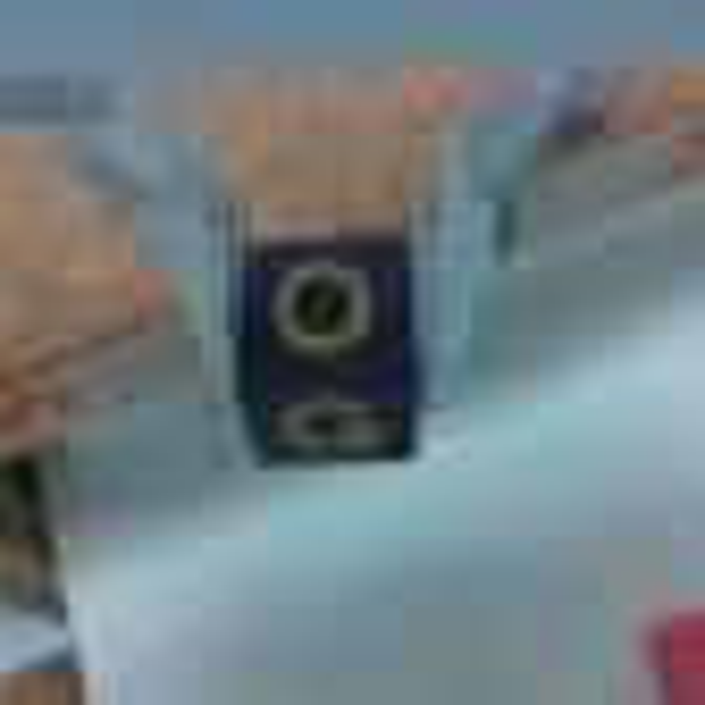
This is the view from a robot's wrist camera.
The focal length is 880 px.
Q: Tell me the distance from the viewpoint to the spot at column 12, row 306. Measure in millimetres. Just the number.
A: 231
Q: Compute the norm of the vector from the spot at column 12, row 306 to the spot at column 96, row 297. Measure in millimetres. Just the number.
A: 22
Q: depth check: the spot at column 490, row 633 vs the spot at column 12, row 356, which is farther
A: spot at column 490, row 633
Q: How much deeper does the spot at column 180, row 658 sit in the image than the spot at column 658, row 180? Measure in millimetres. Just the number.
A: 46
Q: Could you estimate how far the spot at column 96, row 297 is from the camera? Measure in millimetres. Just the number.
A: 232
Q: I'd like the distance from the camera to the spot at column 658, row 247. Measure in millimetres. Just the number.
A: 334
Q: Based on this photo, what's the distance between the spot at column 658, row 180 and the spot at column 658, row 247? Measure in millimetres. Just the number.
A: 88
